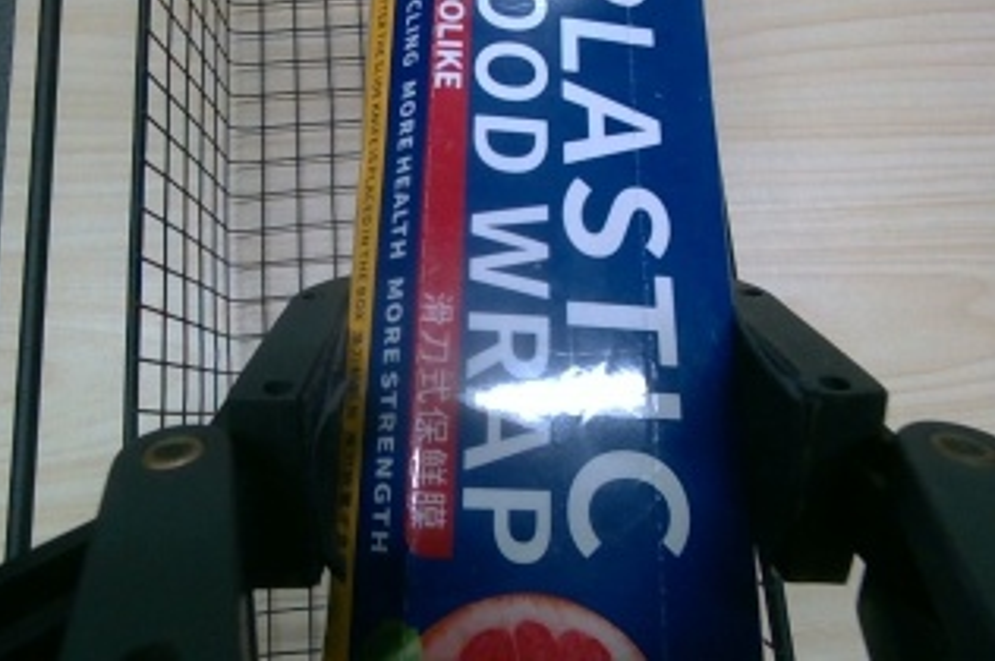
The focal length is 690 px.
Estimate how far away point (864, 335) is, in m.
0.248
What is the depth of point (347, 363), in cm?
8.5
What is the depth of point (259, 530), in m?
0.074
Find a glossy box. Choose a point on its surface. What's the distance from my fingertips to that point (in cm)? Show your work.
Where the fingertips would meet: at (518, 329), depth ≈ 11.4 cm
Glossy box: at (546, 527), depth ≈ 7.6 cm
Forward = object depth - fingertip depth = 7.6 - 11.4 = -3.8 cm
Right of the fingertips ≈ 0.0 cm
Down from the fingertips ≈ 2.0 cm
Distance = √(forward² + right² + down²) = √((-3.8)² + 0.0² + 2.0²) = 4.3 cm
